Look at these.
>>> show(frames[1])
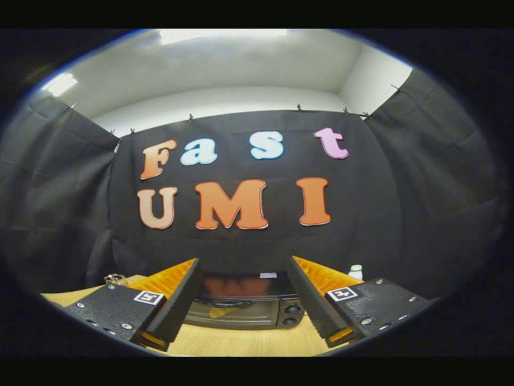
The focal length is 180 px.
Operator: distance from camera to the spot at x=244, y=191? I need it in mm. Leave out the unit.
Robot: 931
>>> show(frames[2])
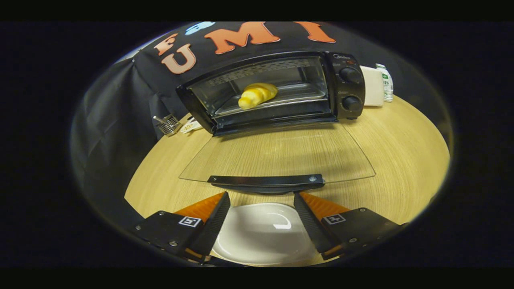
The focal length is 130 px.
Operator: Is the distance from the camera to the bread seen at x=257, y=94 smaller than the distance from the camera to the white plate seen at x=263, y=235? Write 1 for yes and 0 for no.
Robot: 0
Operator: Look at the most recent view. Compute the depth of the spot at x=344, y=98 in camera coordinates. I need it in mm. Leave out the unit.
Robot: 192
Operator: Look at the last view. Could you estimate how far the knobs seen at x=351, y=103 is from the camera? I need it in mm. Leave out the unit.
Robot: 185
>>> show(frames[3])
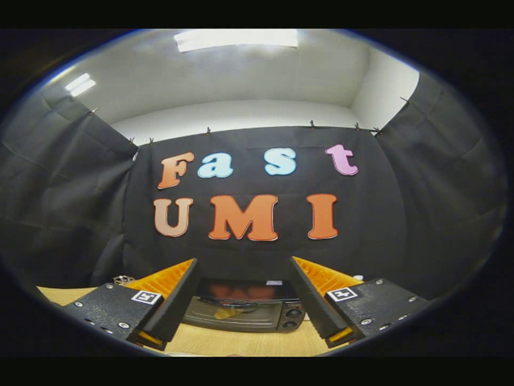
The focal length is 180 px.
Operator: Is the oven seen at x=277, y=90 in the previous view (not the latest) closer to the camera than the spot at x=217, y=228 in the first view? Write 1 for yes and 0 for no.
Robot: 1
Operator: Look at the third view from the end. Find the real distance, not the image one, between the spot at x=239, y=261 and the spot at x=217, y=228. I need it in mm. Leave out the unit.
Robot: 237
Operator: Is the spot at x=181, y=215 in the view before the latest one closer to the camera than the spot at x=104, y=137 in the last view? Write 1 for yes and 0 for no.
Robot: 1
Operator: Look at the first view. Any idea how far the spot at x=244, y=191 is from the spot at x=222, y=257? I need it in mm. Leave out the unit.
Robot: 429
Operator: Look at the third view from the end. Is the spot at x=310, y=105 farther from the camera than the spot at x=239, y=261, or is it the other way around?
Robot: spot at x=310, y=105
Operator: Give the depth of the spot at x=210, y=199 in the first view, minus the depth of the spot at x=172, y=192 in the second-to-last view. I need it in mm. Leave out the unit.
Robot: 680
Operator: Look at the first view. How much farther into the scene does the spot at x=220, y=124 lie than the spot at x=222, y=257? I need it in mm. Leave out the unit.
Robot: 186
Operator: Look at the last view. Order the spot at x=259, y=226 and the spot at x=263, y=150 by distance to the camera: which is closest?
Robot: spot at x=259, y=226
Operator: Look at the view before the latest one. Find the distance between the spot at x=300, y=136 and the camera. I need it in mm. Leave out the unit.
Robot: 267
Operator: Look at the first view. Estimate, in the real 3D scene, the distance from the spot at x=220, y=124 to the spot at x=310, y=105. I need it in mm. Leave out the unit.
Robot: 1482
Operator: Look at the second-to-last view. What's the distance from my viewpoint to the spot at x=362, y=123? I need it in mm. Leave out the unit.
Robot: 236
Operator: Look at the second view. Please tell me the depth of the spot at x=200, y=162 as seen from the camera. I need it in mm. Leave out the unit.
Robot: 302
